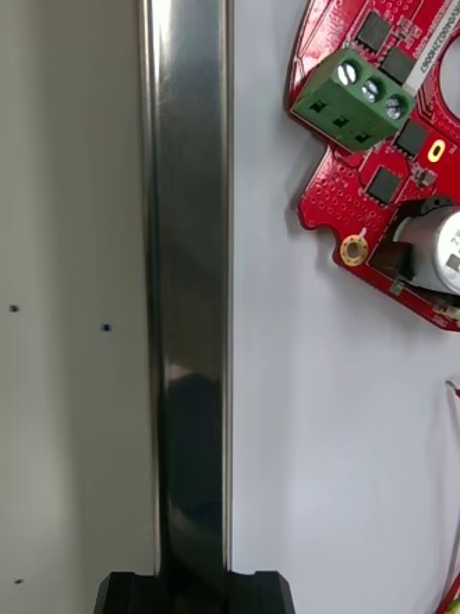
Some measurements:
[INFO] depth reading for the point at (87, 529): 12.6 cm
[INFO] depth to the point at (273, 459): 13.6 cm
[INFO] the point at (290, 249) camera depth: 12.3 cm
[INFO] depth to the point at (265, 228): 12.0 cm
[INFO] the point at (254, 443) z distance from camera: 13.3 cm
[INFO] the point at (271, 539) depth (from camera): 14.2 cm
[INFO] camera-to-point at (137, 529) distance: 13.0 cm
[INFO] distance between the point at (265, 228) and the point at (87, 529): 8.1 cm
